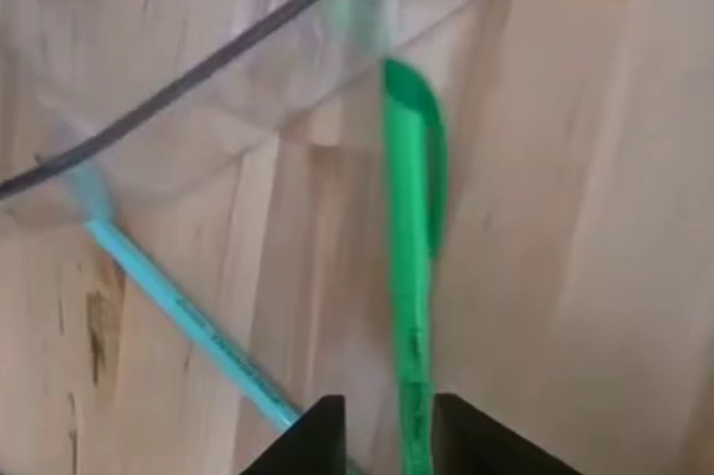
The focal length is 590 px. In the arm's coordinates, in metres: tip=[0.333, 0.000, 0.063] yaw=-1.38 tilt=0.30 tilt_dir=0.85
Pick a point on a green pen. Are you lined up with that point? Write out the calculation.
Green pen: pixel (410, 263)
Where the gripper would land: (416, 353)
Gap right in the picture: about -0.002 m
Gap up in the picture: about 0.027 m
Picture right, in the arm's axes = (cos(yaw), sin(yaw)) = (cos(-1.38), sin(-1.38)) = (0.190, -0.982)
Picture up, in the arm's axes = (-sin(yaw), cos(yaw)) = (0.982, 0.190)
Move = gap right * picture right + gap up * picture up = -0.002 * (0.190, -0.982) + 0.027 * (0.982, 0.190) = (0.026, 0.007) m
New position = tip + move = (0.333, 0.000) + (0.026, 0.007) = (0.359, 0.007) m
Distance to move = sqrt(0.026^2 + 0.007^2) = 0.027 m
Lined up (within 0.02 m)? 0.027 >= 0.02, so no
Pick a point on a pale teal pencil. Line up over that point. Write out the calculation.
Pale teal pencil: pixel (218, 354)
Where the gripper would land: (416, 353)
Gap right in the picture: about -0.062 m
Gap up in the picture: about -0.002 m
Picture right, in the arm's axes = (cos(yaw), sin(yaw)) = (cos(-1.38), sin(-1.38)) = (0.190, -0.982)
Picture up, in the arm's axes = (-sin(yaw), cos(yaw)) = (0.982, 0.190)
Move = gap right * picture right + gap up * picture up = -0.062 * (0.190, -0.982) + (-0.002) * (0.982, 0.190) = (-0.014, 0.061) m
New position = tip + move = (0.333, 0.000) + (-0.014, 0.061) = (0.319, 0.061) m
Distance to move = sqrt((-0.014)^2 + 0.061^2) = 0.063 m
Lined up to begin with (within 0.02 m)? 0.063 >= 0.02, so no
